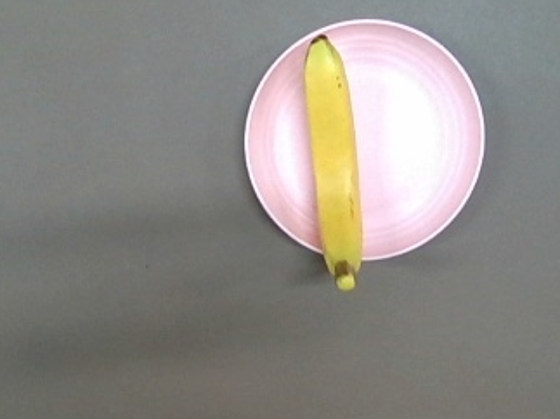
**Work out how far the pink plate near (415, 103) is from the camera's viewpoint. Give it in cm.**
55.4 cm.

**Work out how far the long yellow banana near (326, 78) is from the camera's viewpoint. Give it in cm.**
51.0 cm.

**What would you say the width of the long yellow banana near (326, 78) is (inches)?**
It measures about 1.4 in.

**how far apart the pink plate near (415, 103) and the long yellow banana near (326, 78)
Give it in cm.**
Around 8.9 cm, point to point.

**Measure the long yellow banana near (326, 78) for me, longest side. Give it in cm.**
It comes to about 20.0 cm.

